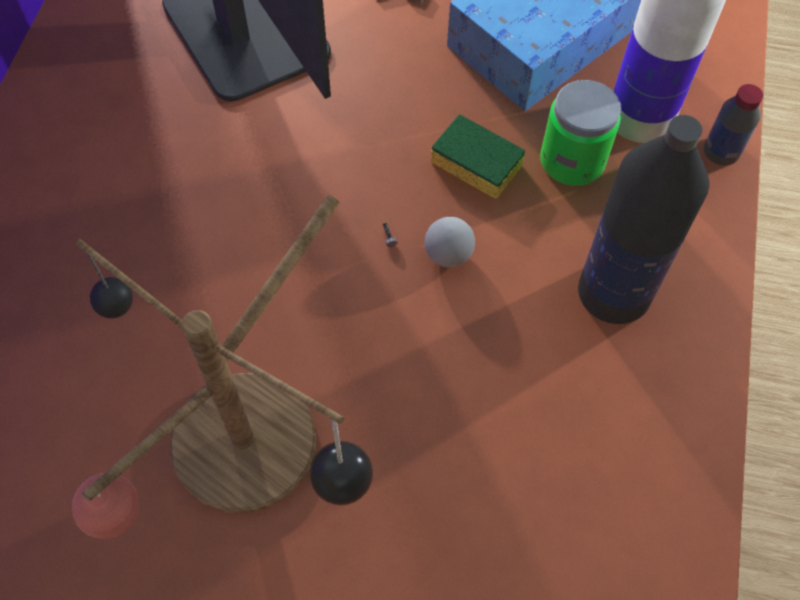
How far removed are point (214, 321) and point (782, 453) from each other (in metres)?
1.197

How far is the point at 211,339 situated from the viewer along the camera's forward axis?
80.7 centimetres

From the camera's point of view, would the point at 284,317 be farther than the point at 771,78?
No

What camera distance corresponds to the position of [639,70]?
3.768ft

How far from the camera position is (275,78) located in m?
1.281

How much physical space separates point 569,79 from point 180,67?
1.718 ft

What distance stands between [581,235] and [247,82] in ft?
1.581

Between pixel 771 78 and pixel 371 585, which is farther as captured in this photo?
pixel 771 78

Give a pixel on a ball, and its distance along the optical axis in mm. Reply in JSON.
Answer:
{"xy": [341, 475], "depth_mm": 832}

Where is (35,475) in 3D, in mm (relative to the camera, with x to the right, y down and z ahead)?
(-391, 188, 1037)

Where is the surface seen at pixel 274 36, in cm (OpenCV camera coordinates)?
(-17.1, -35.9, 131.5)

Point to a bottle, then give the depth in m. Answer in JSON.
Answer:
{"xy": [644, 223], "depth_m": 0.941}

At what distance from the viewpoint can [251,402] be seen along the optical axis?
3.487 feet

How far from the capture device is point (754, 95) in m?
1.145

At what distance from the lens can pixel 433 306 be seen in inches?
44.72

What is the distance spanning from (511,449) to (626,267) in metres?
0.233

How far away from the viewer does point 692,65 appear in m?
1.129

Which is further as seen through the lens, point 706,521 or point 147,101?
point 147,101

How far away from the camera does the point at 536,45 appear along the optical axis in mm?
1217
